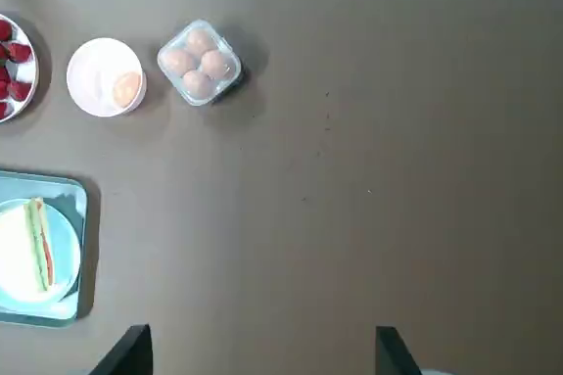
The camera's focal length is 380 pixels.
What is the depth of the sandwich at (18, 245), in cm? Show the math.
Actual span ≈ 13.5 cm
Opposite edges: (3, 212), (40, 292)
Span in the image = √((40 − 3)² + (292 − 212)²) = 88 px
Depth = focal length × actual span ÷ span in the image = 380 × 13.5 ÷ 88 = 58.3 cm
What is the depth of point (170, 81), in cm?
61.6
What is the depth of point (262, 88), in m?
0.606
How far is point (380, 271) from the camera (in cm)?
61.3
